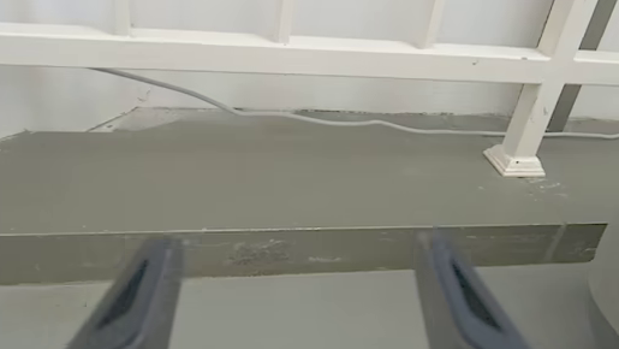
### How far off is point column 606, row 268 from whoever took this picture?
63.3 cm.

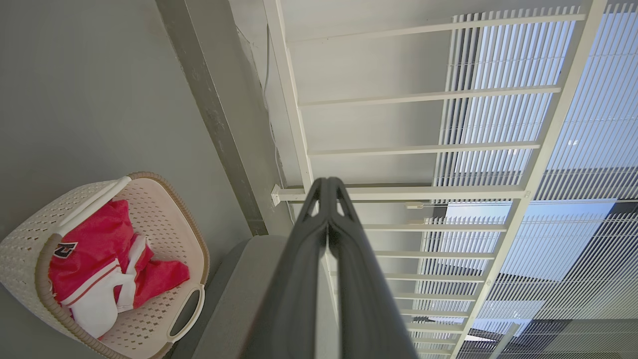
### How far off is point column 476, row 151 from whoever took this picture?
93.0 cm.

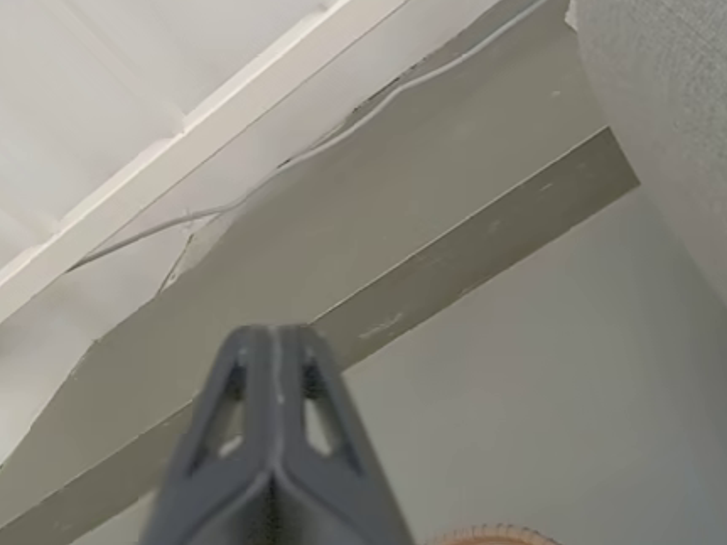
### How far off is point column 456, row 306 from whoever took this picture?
81.1 cm.

